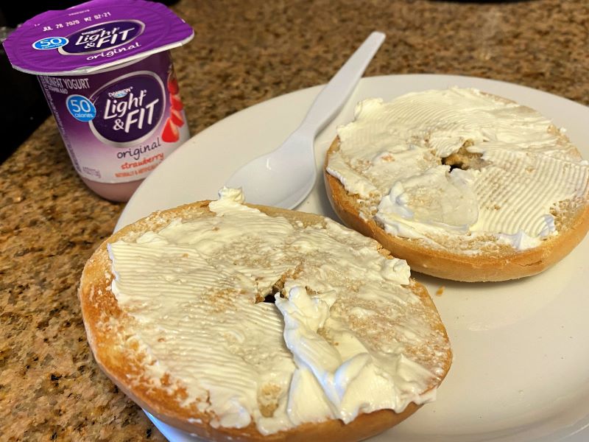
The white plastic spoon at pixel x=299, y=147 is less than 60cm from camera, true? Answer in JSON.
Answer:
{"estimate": true}
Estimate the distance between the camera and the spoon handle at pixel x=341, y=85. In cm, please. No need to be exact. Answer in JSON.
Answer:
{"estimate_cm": 32}
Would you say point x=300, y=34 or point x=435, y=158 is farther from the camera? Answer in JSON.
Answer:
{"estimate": "point x=300, y=34"}
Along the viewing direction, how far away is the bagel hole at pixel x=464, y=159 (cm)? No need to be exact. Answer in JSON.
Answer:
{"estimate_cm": 28}
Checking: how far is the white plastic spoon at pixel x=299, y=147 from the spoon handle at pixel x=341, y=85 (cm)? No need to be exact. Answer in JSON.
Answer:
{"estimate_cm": 4}
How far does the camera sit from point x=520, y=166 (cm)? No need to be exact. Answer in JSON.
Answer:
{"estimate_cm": 27}
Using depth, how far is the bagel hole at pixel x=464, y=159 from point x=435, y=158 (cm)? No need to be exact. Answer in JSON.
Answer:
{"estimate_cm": 1}
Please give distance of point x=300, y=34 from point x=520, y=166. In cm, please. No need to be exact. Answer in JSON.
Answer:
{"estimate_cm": 19}
